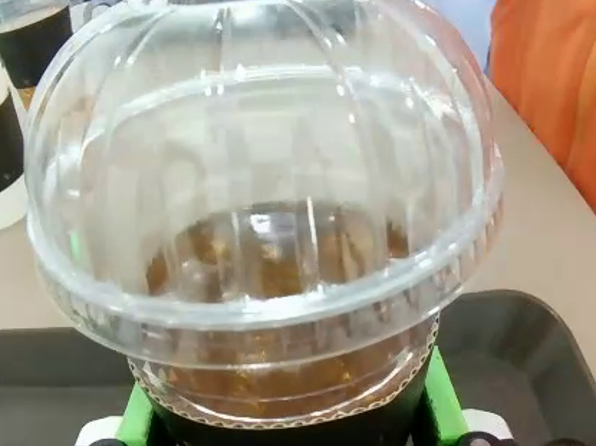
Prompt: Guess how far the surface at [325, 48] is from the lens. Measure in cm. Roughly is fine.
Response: approx. 8 cm

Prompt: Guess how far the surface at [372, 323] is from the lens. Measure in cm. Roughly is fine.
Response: approx. 8 cm

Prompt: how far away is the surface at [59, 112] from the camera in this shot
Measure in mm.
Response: approx. 81 mm

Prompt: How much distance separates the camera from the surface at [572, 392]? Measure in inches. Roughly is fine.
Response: approx. 8 in

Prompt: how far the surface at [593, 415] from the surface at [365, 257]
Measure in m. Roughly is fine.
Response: approx. 0.17 m

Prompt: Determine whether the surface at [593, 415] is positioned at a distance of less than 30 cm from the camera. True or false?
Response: true

